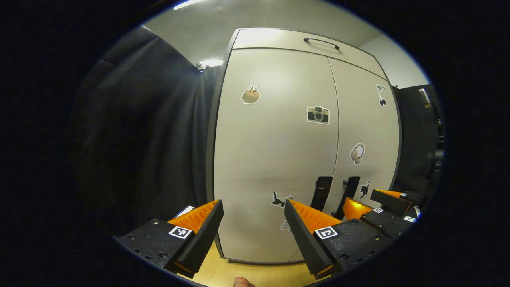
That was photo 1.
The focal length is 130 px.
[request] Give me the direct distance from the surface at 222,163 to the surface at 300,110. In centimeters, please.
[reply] The straight-line distance between the surface at 222,163 and the surface at 300,110 is 19.3 centimeters.
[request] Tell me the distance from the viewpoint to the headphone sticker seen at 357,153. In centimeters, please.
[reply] The headphone sticker seen at 357,153 is at a depth of 21.6 centimeters.
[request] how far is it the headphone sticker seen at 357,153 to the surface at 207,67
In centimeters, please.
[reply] In the real scene, the headphone sticker seen at 357,153 and the surface at 207,67 are separated by 114.2 centimeters, point to point.
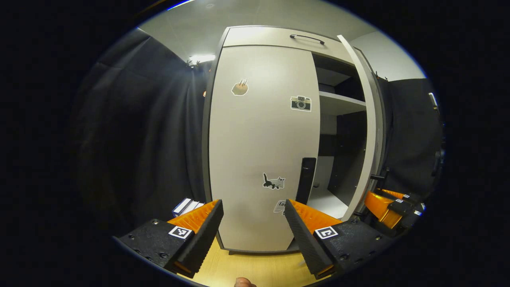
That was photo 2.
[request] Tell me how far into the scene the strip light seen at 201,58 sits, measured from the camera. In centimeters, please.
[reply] Looking through the camera, the strip light seen at 201,58 is about 77.5 centimeters away.
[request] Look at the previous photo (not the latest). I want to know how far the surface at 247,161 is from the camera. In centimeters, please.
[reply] The image puts the surface at 247,161 at a depth of 24.0 centimeters.
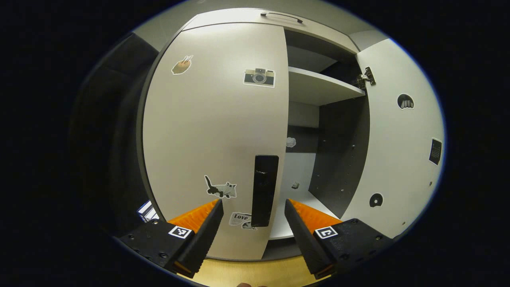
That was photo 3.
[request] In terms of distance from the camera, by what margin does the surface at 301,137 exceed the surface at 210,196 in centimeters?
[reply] Along the optical axis, the surface at 301,137 is offset behind the surface at 210,196 by 35.3 centimeters.
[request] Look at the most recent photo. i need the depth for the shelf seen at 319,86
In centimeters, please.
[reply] The shelf seen at 319,86 appears at a camera distance of 25.3 centimeters.
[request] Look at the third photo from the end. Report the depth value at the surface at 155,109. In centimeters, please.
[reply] The range from the camera to the surface at 155,109 is 50.9 centimeters.
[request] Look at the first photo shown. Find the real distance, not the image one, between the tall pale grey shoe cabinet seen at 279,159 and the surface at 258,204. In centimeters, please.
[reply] The surface at 258,204 lies at a distance from the tall pale grey shoe cabinet seen at 279,159 of about 11.7 centimeters.
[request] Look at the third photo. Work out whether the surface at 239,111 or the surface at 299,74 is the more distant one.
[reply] As for the surface at 239,111 and the surface at 299,74, the farther away is the surface at 299,74.
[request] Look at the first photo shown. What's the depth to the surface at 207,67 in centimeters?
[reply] The camera sees the surface at 207,67 at a depth of 81.7 centimeters.
